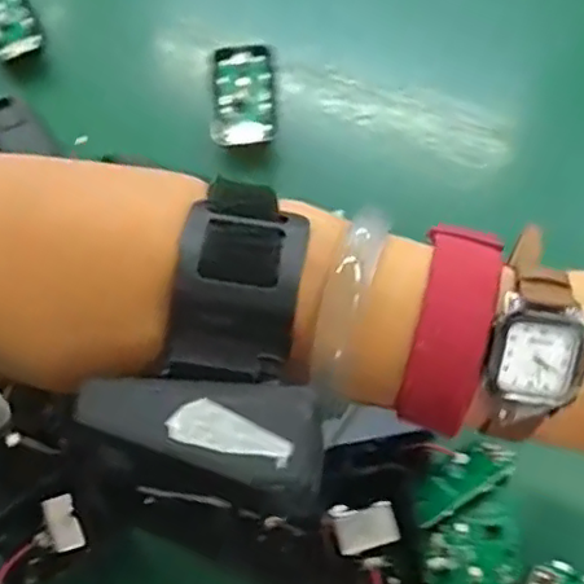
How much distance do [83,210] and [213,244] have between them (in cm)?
4.1

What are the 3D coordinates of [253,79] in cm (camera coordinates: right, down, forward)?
(-2.7, -14.2, 50.5)

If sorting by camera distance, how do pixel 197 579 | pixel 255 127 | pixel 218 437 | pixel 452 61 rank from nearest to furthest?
pixel 218 437
pixel 197 579
pixel 255 127
pixel 452 61

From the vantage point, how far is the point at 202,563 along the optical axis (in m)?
0.34

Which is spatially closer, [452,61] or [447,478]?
[447,478]

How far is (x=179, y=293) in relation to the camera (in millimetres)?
201

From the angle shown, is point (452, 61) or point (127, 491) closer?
point (127, 491)

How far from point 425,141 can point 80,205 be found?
1.138 ft

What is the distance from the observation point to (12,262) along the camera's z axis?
20.2 centimetres

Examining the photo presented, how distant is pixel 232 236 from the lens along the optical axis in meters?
0.20

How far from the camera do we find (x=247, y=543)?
34.9 centimetres

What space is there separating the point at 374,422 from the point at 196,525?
10.4cm

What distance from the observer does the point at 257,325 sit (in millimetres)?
202

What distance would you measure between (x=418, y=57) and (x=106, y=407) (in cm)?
69.7

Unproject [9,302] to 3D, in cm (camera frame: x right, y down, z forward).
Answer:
(-8.0, 0.3, 20.0)

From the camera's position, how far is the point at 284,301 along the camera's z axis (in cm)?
19.9

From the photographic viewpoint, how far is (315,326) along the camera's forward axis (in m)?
0.20

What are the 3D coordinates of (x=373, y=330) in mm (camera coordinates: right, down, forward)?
(23, 11, 207)

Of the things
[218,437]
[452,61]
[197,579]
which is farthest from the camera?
[452,61]

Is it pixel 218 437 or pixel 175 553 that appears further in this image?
pixel 175 553

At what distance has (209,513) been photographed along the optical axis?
1.158 feet

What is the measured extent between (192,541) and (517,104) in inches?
23.45
